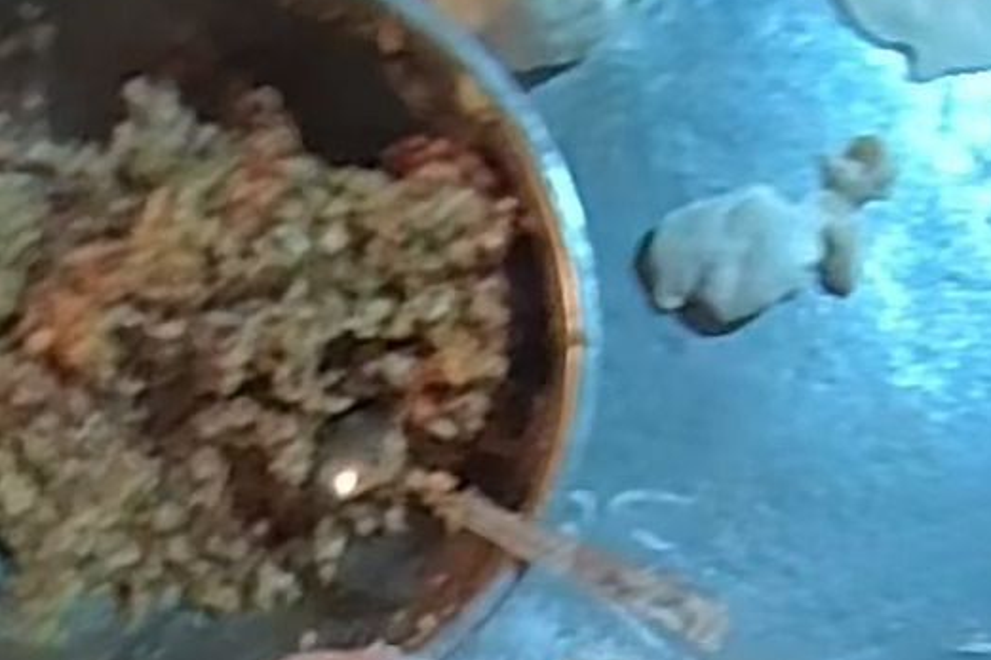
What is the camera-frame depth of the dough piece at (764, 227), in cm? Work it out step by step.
Edge pixels: (638, 275), (894, 175)
Actual span across the view ~ 9.7 cm
Span in the image = sqrt((894 - 638)**2 + (275 - 175)**2) = 275 px
Focal length ~ 1520 px
Depth = focal length * actual span / span in the image = 1520 * 9.7 / 275 = 53.6 cm
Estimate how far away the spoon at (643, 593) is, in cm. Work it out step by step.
Edge pixels: (321, 441), (719, 607)
Actual span across the view ~ 12.8 cm
Span in the image = sqrt((719 - 321)**2 + (607 - 441)**2) = 431 px
Depth = focal length * actual span / span in the image = 1520 * 12.8 / 431 = 45.1 cm
